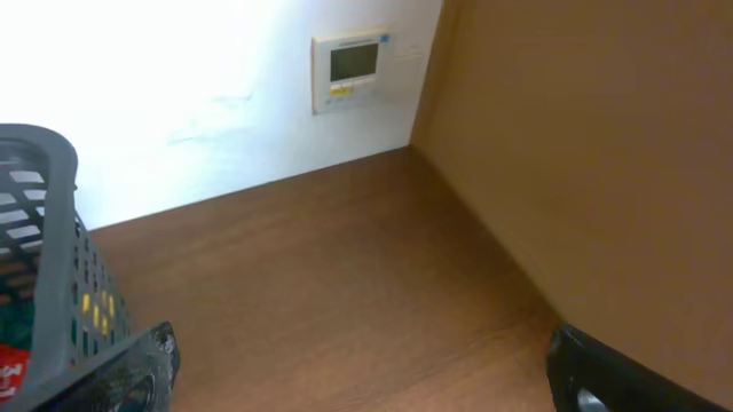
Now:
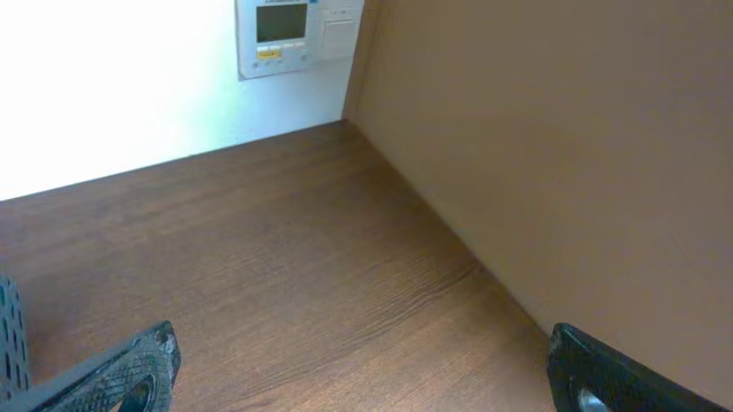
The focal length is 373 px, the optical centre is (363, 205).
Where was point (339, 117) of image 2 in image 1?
[407, 143]
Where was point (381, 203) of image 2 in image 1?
[445, 234]
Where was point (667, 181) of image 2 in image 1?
out of view
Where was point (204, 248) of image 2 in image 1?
[276, 274]
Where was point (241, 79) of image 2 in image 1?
[314, 114]
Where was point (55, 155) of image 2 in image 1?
[156, 185]
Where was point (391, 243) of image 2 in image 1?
[453, 276]
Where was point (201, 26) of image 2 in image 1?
[279, 71]
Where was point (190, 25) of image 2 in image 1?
[271, 71]
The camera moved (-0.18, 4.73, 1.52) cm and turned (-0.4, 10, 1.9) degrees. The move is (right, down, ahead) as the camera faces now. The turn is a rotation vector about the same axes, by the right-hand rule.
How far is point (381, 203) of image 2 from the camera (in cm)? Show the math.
In image 1: (445, 234)
Lens distortion: small
Without the rotation = (445, 234) rotated by (0.4, -10, -1.9) degrees = (379, 229)
Disparity in y = 229 - 203 = 26 px
Pixels from centre = 229 - 205 = 24 px
Depth = (focal length * move down - pixels from centre * move ahead) / disparity = (373 * 4.73 - 24 * 1.52) / 26 = (1764.29 - 36.48) / 26 = 1727.81 / 26 = 66.5 cm
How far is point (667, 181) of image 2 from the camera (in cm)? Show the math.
In image 1: out of view, so can't triangulate
Depth: about 37.8 cm
